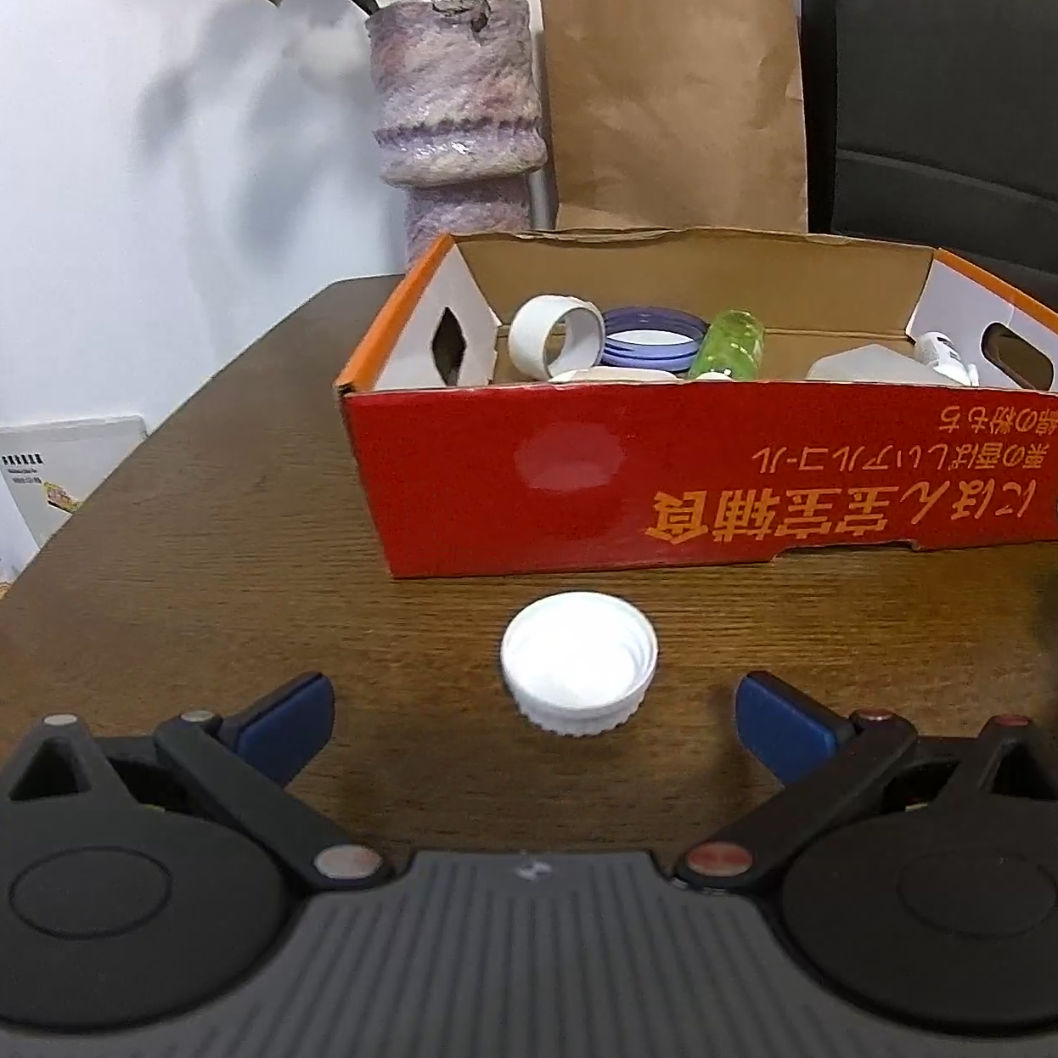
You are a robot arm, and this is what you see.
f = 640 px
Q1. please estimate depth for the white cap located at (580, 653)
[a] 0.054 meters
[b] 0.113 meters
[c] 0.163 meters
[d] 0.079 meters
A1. c

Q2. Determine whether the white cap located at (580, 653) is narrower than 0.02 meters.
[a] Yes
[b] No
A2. b

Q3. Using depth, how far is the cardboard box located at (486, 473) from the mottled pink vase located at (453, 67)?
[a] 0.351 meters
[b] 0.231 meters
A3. a

